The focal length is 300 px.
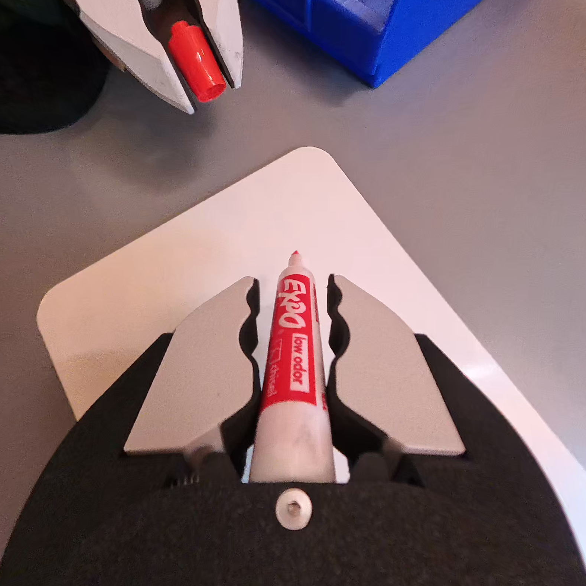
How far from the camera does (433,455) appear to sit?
61 mm

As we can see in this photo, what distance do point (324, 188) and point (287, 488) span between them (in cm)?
19.9

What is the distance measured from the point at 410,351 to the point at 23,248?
0.859 ft

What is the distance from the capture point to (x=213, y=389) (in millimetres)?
75

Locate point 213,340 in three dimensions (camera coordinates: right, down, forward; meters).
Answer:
(-0.024, 0.015, 0.091)

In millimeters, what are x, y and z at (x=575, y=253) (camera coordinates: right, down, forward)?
(186, -26, 197)

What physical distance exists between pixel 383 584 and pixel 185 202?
0.23 metres

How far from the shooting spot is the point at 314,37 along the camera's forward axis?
23.5cm

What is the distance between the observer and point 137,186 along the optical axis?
22.3cm

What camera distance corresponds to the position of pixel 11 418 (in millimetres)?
182

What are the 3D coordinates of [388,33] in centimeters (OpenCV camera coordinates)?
(6.0, -16.1, 18.9)

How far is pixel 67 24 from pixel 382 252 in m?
0.30

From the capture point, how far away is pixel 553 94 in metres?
0.23

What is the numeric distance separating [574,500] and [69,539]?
23.1 cm

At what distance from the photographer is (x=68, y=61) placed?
0.24 meters

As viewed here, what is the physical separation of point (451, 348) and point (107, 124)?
0.30 metres

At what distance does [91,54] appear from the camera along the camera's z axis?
0.799 feet

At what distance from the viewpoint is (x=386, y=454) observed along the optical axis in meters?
0.06
